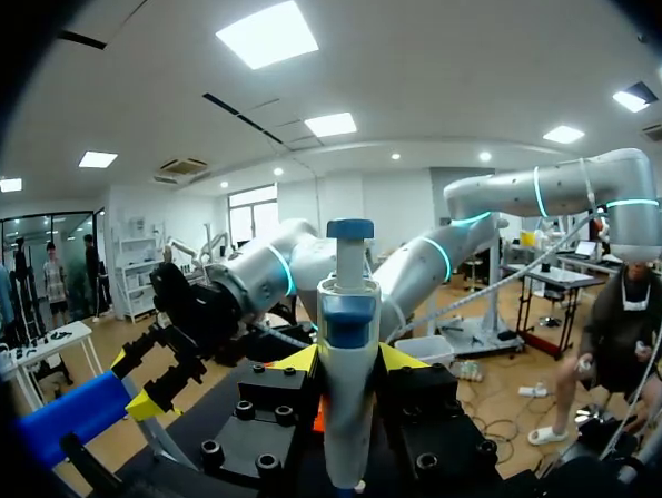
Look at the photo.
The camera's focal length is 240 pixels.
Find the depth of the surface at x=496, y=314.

6.2 ft

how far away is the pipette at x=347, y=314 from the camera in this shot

0.3 ft

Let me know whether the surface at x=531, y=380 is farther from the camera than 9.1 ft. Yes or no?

no

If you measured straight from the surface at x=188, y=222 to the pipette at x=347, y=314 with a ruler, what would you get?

19.7 ft

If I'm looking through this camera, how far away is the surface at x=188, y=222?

16.2 ft

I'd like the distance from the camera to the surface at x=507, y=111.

6.6 ft

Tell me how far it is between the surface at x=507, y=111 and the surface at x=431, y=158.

7.2 ft

